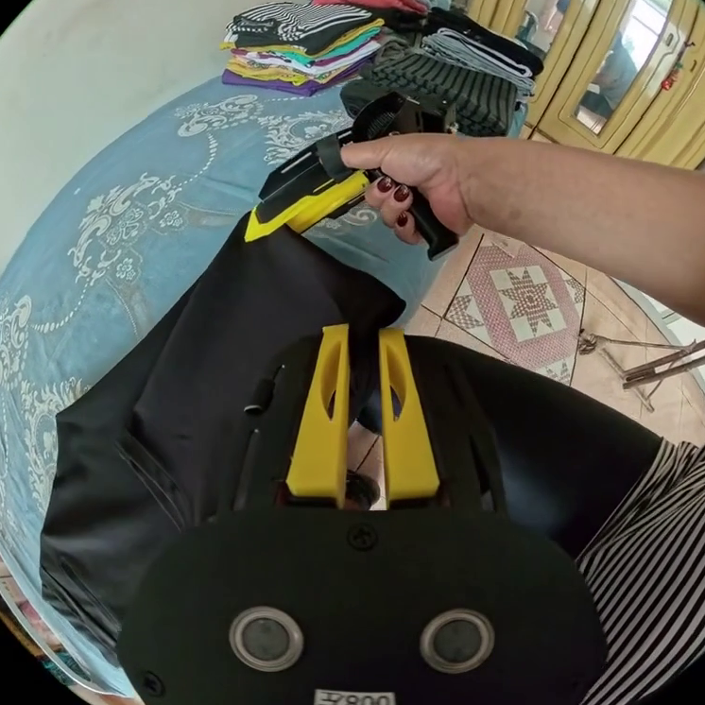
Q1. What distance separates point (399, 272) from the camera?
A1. About 329 mm.

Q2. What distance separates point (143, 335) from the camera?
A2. About 295 mm.

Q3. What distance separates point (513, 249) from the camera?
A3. About 1002 mm.

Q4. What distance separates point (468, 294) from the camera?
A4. About 933 mm.

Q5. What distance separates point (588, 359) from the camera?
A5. About 910 mm.

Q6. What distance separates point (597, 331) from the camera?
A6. About 953 mm.

